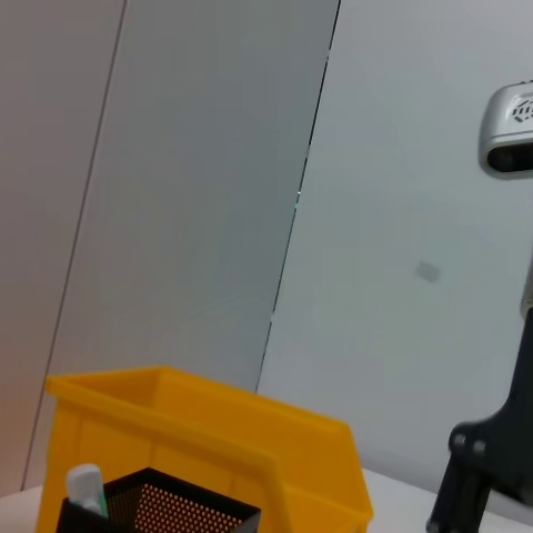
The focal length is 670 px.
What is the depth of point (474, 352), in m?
0.85
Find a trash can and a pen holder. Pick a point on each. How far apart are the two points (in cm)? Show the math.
Trash can: at (202, 451), depth ≈ 43.0 cm
Pen holder: at (163, 505), depth ≈ 36.7 cm
Difference in the image plane ≈ 1.6 cm
Depth difference = 43.0 - 36.7 = 6.3 cm
Distance = √(difference in the image plane² + depth difference²) = √(1.6² + 6.3²) = 6.5 cm
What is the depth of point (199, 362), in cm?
78.9
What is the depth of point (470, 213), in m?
0.86
